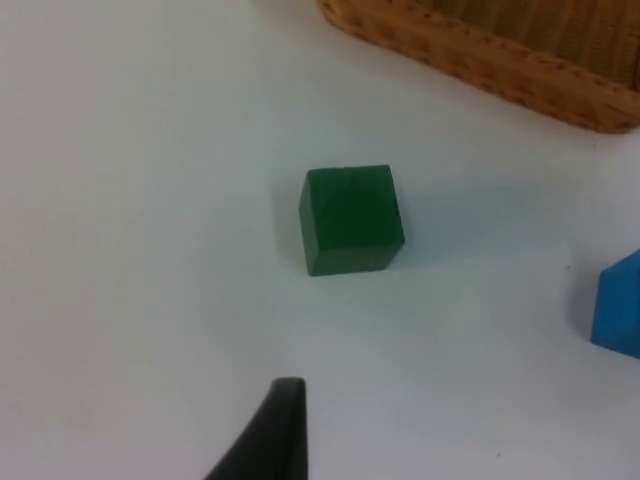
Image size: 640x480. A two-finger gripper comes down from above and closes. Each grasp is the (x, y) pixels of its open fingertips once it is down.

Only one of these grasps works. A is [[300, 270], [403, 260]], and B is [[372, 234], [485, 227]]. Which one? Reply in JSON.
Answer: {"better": "A", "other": "finger_hits_object"}

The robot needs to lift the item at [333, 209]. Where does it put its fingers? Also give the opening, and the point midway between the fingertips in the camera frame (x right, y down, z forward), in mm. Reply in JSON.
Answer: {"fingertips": [[287, 232], [404, 223]], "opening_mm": 71, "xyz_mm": [14, -14, 366]}

